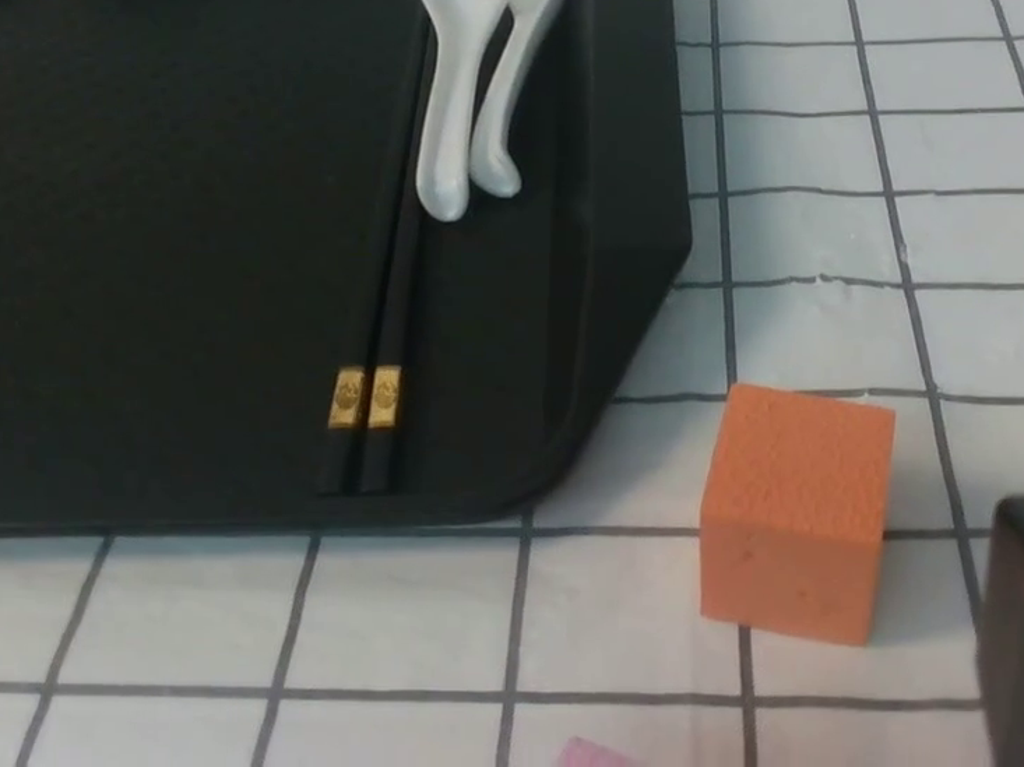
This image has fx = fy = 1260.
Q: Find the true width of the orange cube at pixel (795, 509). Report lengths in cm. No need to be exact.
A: Something like 3 centimeters.
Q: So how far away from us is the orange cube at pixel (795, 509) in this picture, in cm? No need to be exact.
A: Estimated at 24 centimeters.
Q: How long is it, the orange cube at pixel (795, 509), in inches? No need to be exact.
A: Probably 2 inches.
